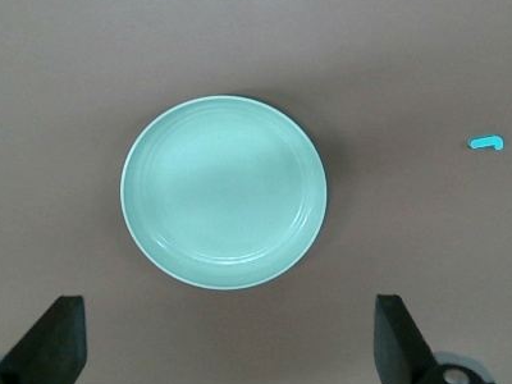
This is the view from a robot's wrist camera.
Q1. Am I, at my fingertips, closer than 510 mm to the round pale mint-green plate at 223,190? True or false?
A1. True

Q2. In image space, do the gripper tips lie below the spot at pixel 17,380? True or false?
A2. False

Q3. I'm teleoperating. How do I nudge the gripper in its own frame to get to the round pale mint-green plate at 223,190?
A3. Left: 30 mm, down: 38 mm, forward: 333 mm

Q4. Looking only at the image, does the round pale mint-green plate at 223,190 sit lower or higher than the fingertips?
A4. Higher

